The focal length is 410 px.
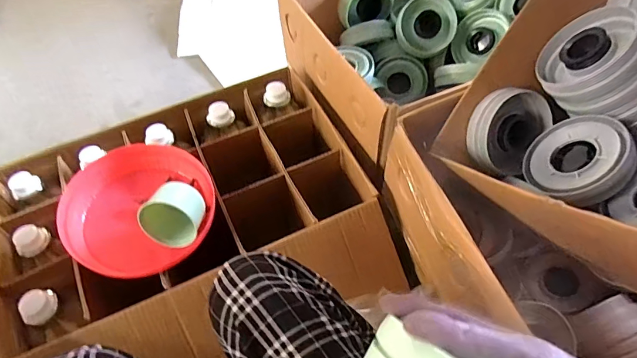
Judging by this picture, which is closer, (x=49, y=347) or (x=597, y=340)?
(x=49, y=347)

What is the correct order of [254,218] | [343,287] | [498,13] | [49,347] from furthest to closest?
[498,13], [254,218], [343,287], [49,347]

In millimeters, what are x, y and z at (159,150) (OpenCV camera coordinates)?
(-272, -47, 689)

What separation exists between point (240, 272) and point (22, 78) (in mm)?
1289

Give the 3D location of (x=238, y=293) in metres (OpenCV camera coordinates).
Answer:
(-0.075, 0.107, 0.369)

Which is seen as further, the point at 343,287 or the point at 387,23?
the point at 387,23

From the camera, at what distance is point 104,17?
1516 millimetres

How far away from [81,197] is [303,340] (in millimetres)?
472

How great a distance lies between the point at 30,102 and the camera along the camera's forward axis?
1203 mm

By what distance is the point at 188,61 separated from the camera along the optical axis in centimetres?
128.2

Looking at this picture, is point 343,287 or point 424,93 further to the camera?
point 424,93

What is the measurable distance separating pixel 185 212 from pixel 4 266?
331 millimetres

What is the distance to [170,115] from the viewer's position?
0.82 m

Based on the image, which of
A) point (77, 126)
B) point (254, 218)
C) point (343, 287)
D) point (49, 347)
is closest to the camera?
point (49, 347)

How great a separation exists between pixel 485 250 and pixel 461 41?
540mm

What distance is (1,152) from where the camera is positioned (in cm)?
108.8

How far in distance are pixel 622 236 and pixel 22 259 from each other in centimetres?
82.3

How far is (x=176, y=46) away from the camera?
1351mm

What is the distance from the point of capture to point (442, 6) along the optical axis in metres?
0.98

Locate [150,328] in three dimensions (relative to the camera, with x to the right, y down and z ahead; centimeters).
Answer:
(-24.3, 21.6, 56.5)

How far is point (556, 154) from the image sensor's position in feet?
2.06

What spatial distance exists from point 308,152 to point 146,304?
0.44 m

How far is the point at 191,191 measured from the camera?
60.4 cm
